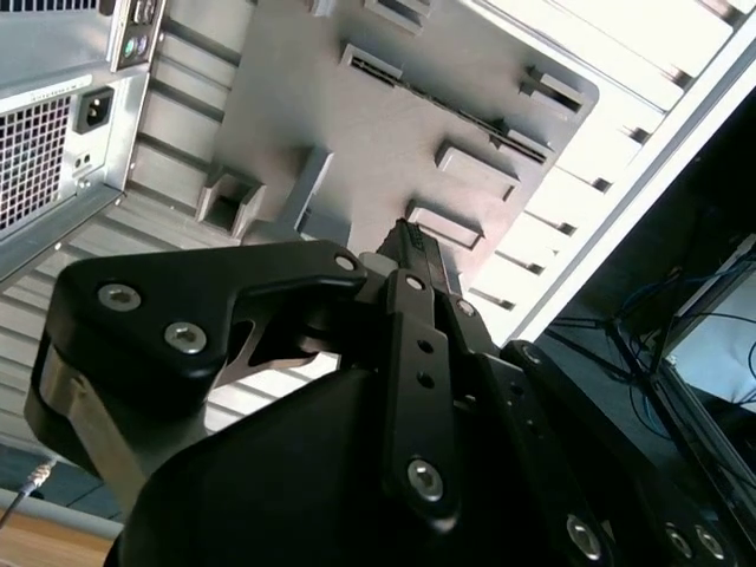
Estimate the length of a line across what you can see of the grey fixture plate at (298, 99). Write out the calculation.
Real size ≈ 21.5 cm
Edge pixels: (240, 67), (543, 175)
Size in pixels = √((543 − 240)² + (175 − 67)²) = 322 px
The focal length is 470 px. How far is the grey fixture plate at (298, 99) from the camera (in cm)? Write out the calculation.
Distance = focal length × real size ÷ size in pixels = 470 × 21.5 ÷ 322 = 31.4 cm
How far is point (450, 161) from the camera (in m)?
0.31
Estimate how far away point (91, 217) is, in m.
0.31
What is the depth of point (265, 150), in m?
0.33
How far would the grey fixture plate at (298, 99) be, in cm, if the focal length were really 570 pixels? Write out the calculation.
Distance = focal length × real size ÷ size in pixels = 570 × 21.5 ÷ 322 = 38.1 cm
